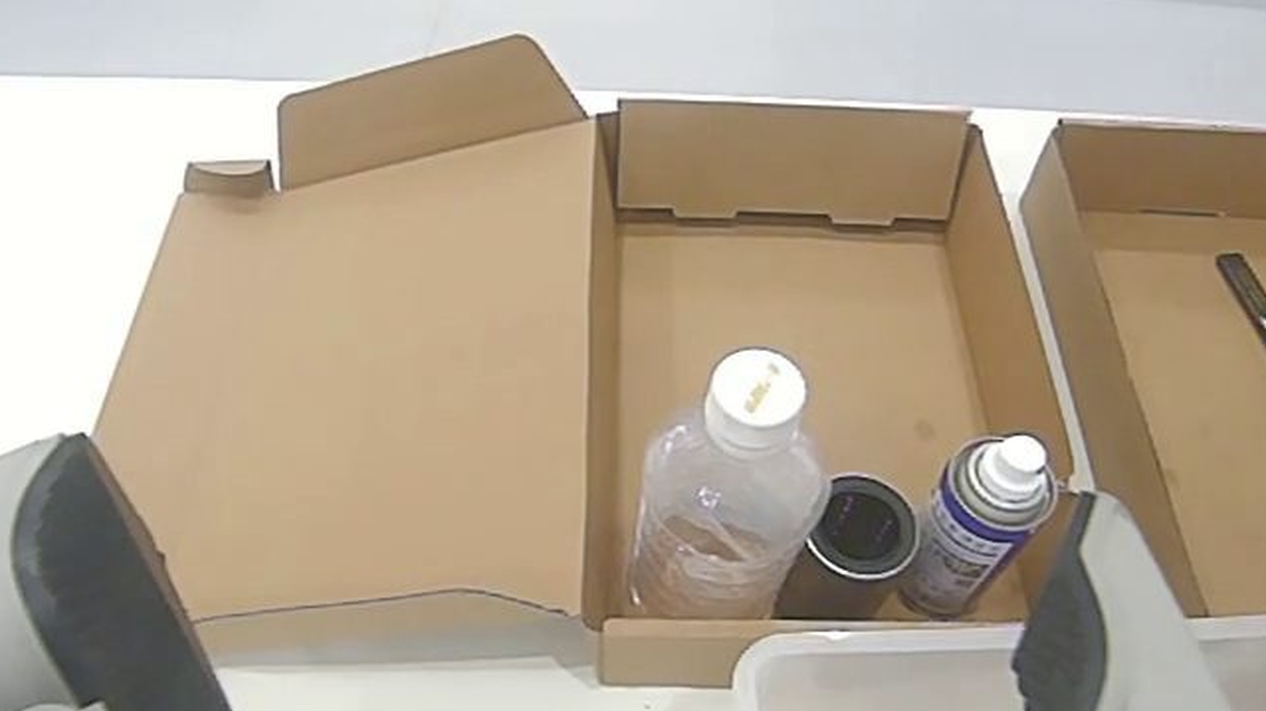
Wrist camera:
Prompt: Looking at the picture, what's the actual width of the spray can? Give it in mm. Roughly is fine. Return JSON.
Response: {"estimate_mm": 40}

